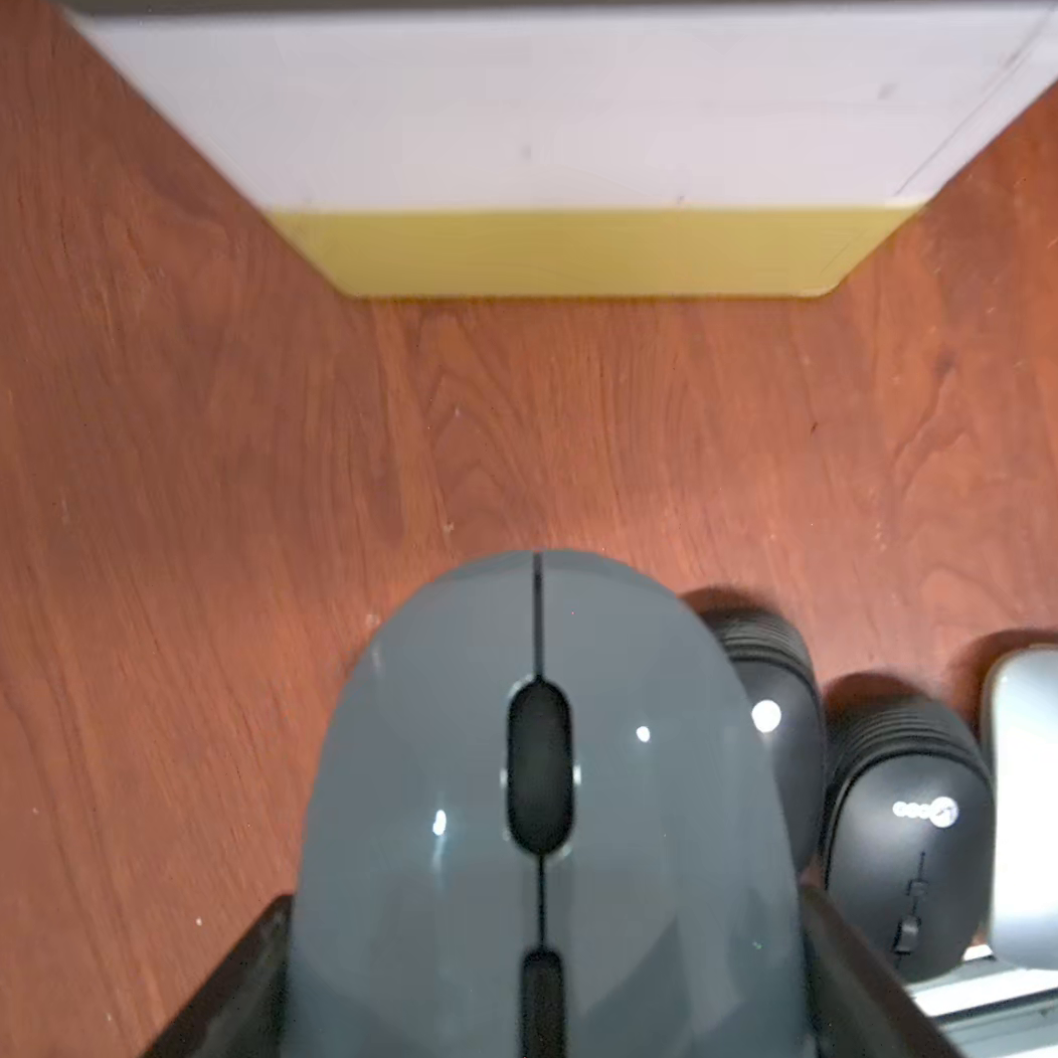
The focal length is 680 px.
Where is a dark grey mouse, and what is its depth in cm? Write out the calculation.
Pixel: (908, 809)
Edge pixels: (825, 837), (993, 842)
Span in the image = sqrt((993 - 825)^2 + (842 - 837)^2) = 168 px
Physical span: about 5.6 cm
Distance from the camera = focal length * physical span / span in the image = 680 * 5.6 / 168 = 22.7 cm
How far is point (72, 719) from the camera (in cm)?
27.3
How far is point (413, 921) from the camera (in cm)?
7.0
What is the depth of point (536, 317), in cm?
26.2
